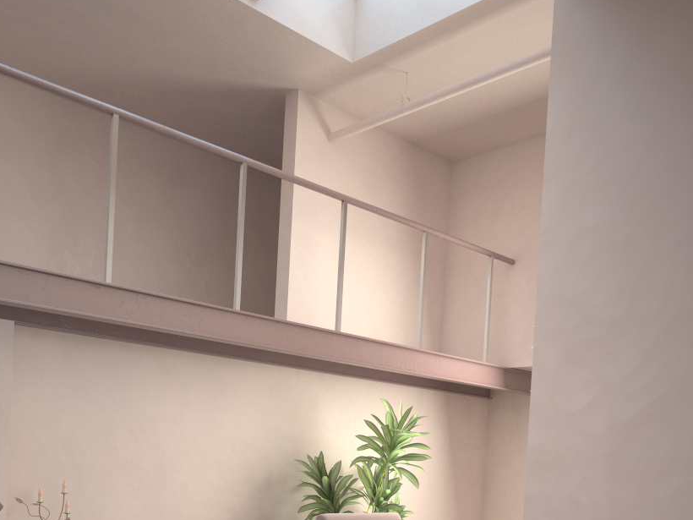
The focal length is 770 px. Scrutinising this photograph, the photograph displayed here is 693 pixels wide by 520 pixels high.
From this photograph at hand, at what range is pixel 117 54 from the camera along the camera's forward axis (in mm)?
6431

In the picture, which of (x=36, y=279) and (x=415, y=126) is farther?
(x=415, y=126)

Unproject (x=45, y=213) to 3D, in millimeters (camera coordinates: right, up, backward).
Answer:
(-2539, 359, -6902)

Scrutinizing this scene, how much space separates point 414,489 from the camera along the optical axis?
6871 millimetres

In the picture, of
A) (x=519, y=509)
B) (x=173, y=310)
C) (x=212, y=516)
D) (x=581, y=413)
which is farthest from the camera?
(x=519, y=509)

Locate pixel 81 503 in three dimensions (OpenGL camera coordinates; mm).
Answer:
(-1719, -1526, -4768)

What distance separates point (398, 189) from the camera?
24.3 ft

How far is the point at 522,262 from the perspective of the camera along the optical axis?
23.2 ft

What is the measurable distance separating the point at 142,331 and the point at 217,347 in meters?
0.60

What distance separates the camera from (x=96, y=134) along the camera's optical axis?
7369mm

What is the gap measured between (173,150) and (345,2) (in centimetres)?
240

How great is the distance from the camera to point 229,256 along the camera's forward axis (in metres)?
8.11

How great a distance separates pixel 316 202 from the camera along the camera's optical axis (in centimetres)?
669

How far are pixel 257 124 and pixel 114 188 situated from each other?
302cm

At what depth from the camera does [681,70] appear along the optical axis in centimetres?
133

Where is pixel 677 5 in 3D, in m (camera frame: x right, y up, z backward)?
(0.53, 0.39, -1.36)

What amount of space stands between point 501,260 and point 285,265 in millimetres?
1962

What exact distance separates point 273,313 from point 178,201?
1.47 m

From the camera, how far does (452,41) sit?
5.92 meters

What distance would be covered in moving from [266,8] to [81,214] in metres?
2.55

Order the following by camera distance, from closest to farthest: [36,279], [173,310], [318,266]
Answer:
[36,279] < [173,310] < [318,266]

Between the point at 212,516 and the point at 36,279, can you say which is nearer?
the point at 36,279

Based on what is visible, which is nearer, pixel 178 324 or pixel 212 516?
pixel 178 324
